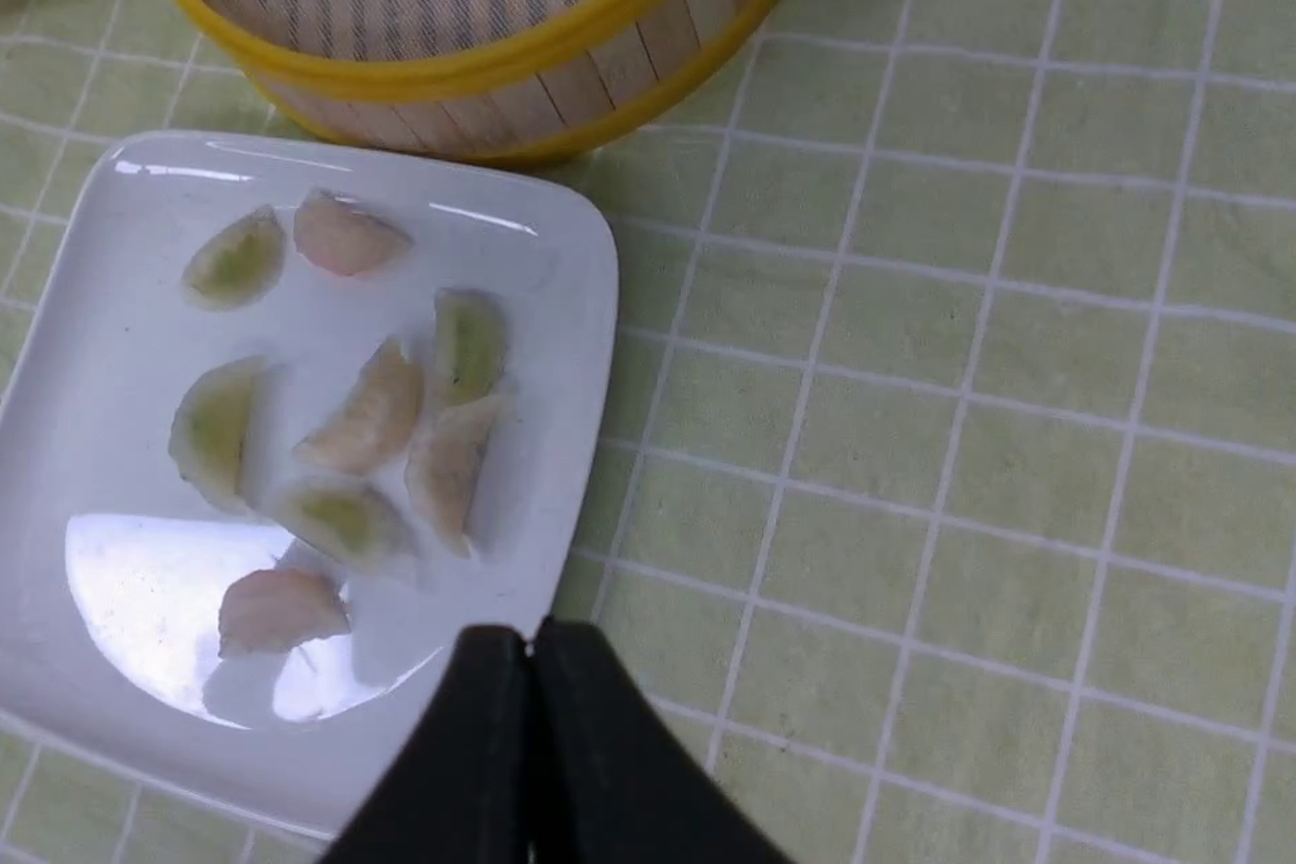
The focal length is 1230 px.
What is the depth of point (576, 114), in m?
0.44
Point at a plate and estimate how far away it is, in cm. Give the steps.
Position in the image: (97, 560)
Endpoints: (169, 787), (406, 156)
Apparent size = sqrt((406 - 169)^2 + (787 - 156)^2) = 674 px
Actual size ≈ 23.9 cm
Depth = focal length * actual size / apparent size = 1230 * 23.9 / 674 = 43.6 cm
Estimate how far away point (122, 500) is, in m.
0.47
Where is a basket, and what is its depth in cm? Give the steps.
Position in the image: (470, 23)
Endpoints: (197, 25), (756, 25)
Apparent size = 756 - 197 = 559 px
Actual size ≈ 19.9 cm
Depth = focal length * actual size / apparent size = 1230 * 19.9 / 559 = 43.8 cm
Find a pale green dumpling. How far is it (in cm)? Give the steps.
Position in the image: (228, 275)
Endpoints: (187, 296), (285, 237)
Apparent size = sqrt((285 - 187)^2 + (296 - 237)^2) = 114 px
Actual size ≈ 4.4 cm
Depth = focal length * actual size / apparent size = 1230 * 4.4 / 114 = 47.5 cm
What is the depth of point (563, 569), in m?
0.41
